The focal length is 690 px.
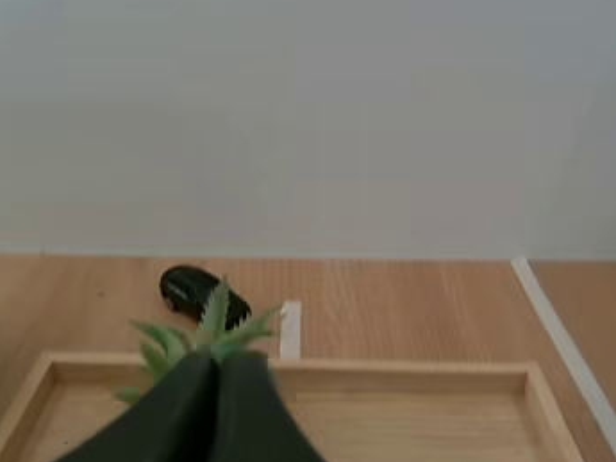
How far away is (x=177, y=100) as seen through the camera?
0.462 m

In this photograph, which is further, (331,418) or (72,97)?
(72,97)

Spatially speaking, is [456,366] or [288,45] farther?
[288,45]

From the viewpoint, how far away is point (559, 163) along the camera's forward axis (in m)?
0.481

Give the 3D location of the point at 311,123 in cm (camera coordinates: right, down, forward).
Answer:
(0.2, -7.3, 46.9)

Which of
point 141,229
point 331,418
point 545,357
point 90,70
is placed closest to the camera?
point 331,418

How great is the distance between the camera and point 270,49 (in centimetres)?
44.4

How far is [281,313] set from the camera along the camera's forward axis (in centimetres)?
44.9

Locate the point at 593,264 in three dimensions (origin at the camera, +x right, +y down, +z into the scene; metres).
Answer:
(0.209, 0.024, 0.509)

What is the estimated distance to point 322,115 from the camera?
1.528 feet

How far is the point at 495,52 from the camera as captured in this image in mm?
445

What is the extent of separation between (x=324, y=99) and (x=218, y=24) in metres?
0.085

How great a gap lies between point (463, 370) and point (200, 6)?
0.886 ft

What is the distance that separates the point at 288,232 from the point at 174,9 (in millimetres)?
175

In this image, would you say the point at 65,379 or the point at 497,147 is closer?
the point at 65,379

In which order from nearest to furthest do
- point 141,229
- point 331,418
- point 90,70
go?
1. point 331,418
2. point 90,70
3. point 141,229

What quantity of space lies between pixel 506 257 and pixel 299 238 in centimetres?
15.4

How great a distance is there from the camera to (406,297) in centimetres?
46.9

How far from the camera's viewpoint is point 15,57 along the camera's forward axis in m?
0.448

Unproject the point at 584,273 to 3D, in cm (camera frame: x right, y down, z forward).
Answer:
(19.8, 3.0, 49.8)

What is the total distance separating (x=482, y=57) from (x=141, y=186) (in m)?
0.250

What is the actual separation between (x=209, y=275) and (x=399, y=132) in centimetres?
16.0

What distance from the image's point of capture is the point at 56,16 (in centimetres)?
43.5
